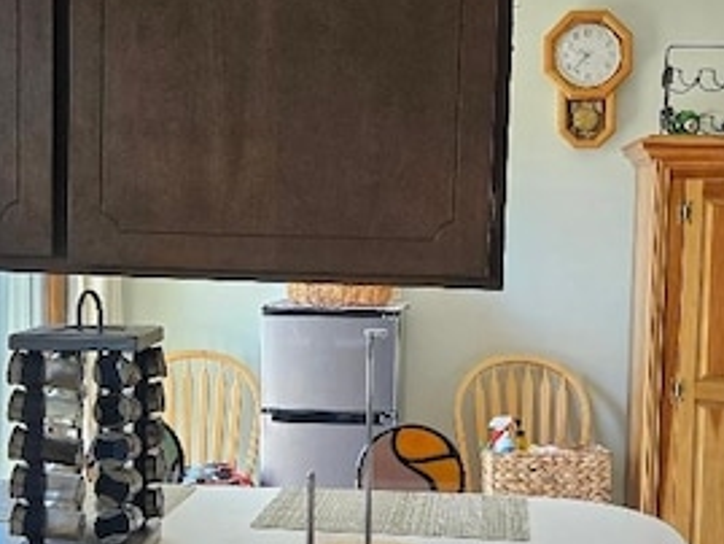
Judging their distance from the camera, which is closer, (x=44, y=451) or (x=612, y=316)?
(x=44, y=451)

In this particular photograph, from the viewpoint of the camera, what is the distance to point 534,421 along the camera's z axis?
4.58 metres

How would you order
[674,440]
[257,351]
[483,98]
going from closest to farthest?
[483,98], [674,440], [257,351]

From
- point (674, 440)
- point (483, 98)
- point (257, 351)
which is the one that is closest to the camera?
point (483, 98)

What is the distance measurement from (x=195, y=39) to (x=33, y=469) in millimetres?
647

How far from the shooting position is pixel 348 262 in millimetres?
1705

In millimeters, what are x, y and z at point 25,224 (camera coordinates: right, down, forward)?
(-483, -67, 1746)

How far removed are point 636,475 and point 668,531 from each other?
7.15ft

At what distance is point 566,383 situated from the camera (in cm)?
456

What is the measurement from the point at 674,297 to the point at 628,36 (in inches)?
42.2

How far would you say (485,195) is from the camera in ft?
5.49

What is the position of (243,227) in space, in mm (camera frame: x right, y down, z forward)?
(-167, -62, 1715)

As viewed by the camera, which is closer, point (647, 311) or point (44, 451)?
point (44, 451)

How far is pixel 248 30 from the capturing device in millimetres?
1701

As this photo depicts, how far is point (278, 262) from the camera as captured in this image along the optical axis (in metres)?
1.71

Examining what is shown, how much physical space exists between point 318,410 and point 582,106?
1507 millimetres

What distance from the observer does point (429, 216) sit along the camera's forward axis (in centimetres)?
168

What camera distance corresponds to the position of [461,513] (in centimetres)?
208

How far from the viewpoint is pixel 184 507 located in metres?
2.08

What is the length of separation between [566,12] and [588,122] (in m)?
0.41

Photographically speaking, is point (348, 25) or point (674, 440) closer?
point (348, 25)

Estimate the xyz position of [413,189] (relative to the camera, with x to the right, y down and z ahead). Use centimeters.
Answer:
(7, -11, 169)

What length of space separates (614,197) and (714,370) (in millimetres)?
861
